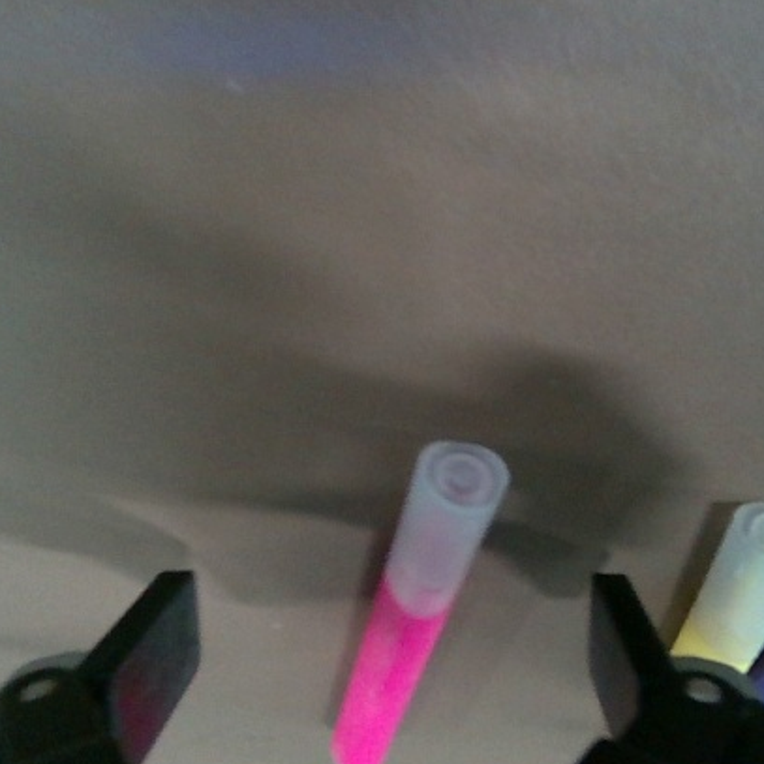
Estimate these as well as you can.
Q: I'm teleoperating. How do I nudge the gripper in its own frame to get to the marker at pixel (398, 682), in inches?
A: 0.1 inches to the right, 0.3 inches down, 0.5 inches back
